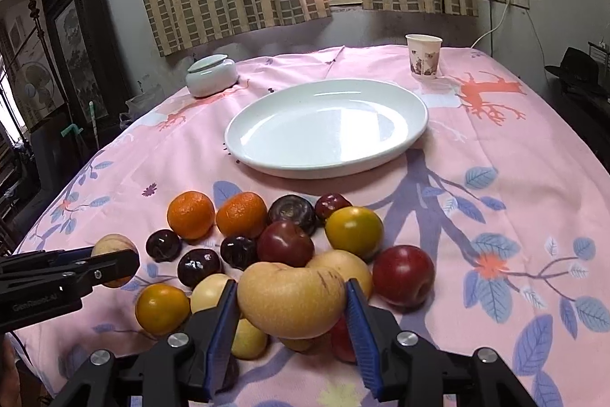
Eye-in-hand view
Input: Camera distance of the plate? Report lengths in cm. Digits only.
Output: 35.3
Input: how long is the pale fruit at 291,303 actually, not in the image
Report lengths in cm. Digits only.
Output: 4.2
